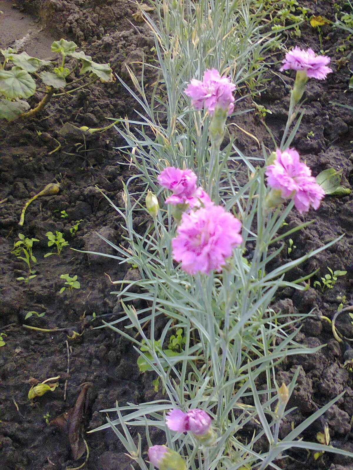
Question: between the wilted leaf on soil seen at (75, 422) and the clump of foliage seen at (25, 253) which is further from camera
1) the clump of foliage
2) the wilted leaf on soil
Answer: 1

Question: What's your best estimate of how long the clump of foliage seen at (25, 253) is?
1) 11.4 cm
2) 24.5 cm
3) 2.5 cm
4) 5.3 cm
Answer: 4

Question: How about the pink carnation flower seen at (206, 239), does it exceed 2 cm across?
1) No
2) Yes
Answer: 2

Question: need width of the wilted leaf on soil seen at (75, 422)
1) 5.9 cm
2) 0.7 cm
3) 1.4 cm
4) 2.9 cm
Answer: 4

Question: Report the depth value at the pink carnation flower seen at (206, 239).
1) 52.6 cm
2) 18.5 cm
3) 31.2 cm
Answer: 3

